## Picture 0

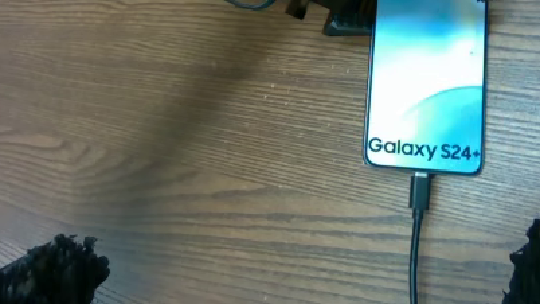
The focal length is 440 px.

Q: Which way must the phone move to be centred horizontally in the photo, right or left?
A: Left.
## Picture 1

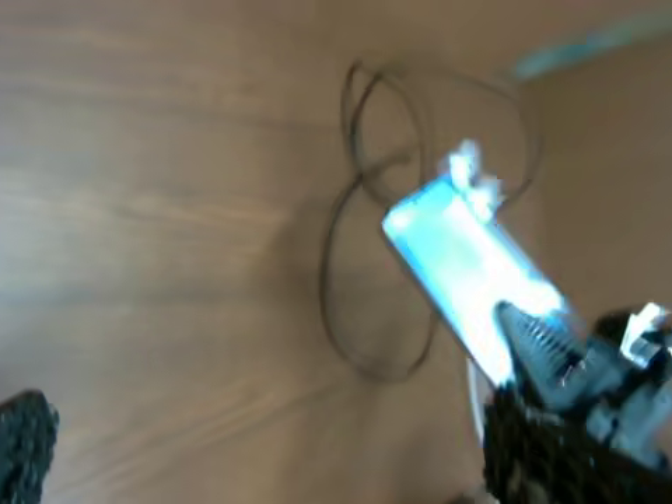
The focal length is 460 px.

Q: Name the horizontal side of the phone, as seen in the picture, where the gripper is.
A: Left.
